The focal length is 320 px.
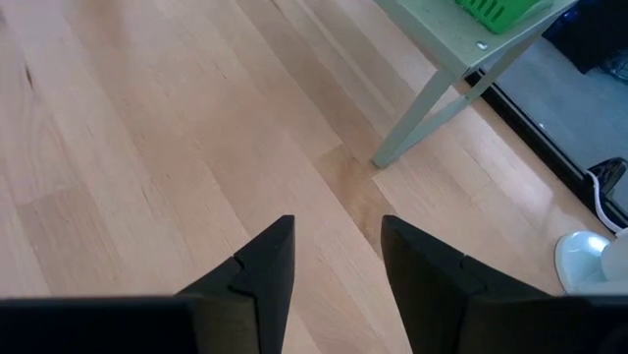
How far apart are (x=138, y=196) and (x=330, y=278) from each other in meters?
0.180

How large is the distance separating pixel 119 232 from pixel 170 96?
0.144 metres

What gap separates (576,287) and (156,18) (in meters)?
0.546

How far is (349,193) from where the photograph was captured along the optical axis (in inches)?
12.81

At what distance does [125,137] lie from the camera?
0.293 m

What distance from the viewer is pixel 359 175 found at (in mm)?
339

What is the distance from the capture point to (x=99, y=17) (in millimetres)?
348

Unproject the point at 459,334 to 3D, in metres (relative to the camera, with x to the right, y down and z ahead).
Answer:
(0.029, 0.031, 0.062)

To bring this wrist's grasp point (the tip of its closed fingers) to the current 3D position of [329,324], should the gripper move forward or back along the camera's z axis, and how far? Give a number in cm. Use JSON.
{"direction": "forward", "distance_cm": 15.4}

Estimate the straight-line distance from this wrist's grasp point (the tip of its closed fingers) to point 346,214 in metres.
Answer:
0.206

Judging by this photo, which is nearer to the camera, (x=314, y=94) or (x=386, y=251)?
(x=386, y=251)

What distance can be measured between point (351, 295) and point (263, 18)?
13.83 inches

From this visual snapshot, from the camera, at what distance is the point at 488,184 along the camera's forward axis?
1.243ft

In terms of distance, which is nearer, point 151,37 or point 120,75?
point 120,75

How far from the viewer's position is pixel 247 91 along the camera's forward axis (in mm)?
352

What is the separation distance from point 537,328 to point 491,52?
0.784 feet

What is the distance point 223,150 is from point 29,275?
172mm

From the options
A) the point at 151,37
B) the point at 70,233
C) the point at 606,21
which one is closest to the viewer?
the point at 70,233

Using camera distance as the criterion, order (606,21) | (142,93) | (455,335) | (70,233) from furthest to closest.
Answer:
(606,21) > (142,93) > (70,233) > (455,335)

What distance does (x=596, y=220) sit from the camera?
395 mm

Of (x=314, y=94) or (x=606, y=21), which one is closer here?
(x=314, y=94)

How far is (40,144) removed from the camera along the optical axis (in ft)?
0.889

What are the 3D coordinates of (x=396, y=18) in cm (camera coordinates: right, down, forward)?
(6.3, -11.7, 23.7)

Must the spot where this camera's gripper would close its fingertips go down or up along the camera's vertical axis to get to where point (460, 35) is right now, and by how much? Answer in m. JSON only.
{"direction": "up", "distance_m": 0.120}

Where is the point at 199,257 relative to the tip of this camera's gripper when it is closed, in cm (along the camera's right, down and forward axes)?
(-10.4, 4.8, 15.3)

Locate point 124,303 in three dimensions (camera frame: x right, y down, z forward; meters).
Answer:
(-0.021, 0.014, 0.035)

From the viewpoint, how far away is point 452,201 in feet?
1.161
